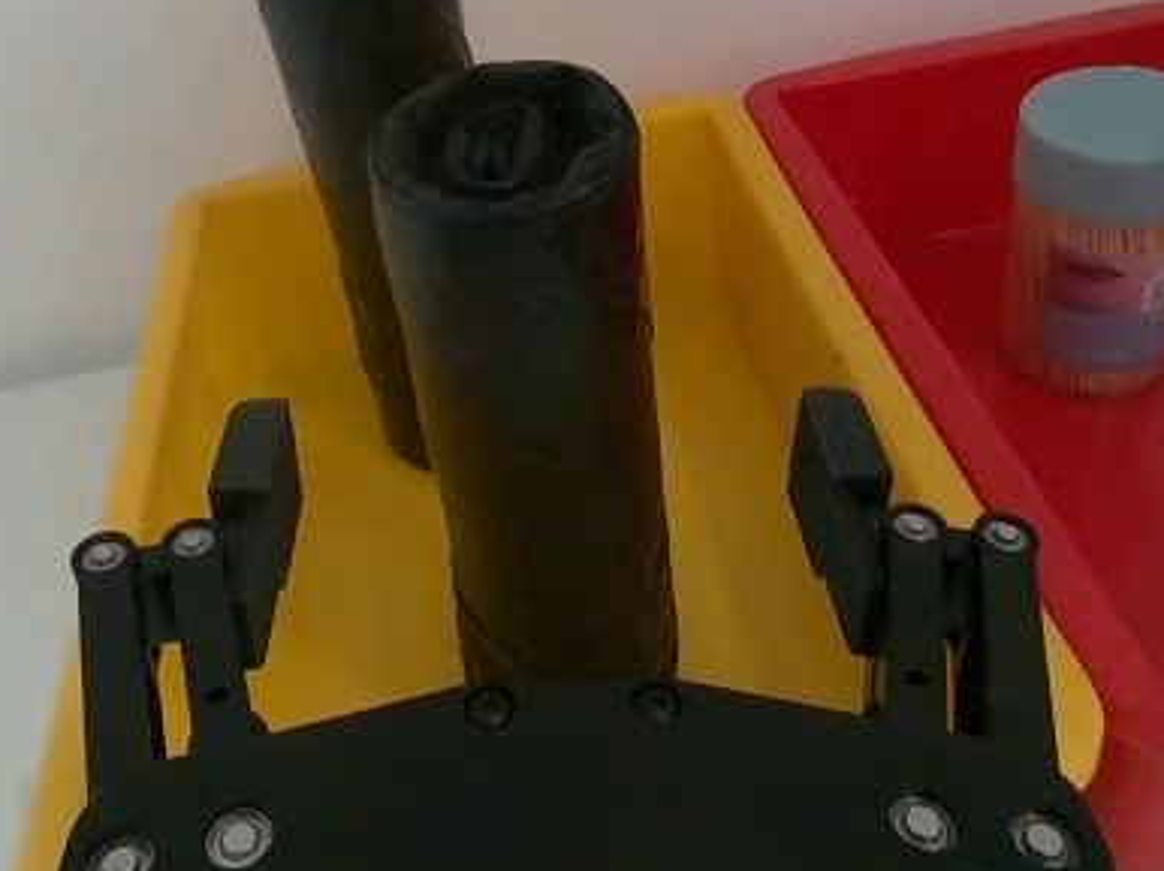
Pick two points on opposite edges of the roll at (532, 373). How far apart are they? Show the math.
Actual size ≈ 3.8 cm
Opposite edges: (418, 383), (649, 364)
Size in pixels = √((649 − 418)² + (383 − 364)²) = 232 px
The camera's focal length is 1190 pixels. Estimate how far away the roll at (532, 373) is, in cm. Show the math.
Depth = focal length × actual size ÷ size in pixels = 1190 × 3.8 ÷ 232 = 19.5 cm
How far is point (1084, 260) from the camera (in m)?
0.32
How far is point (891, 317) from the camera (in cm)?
28.5
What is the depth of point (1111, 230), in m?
0.31
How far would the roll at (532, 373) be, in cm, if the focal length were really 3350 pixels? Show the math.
Depth = focal length × actual size ÷ size in pixels = 3350 × 3.8 ÷ 232 = 54.9 cm
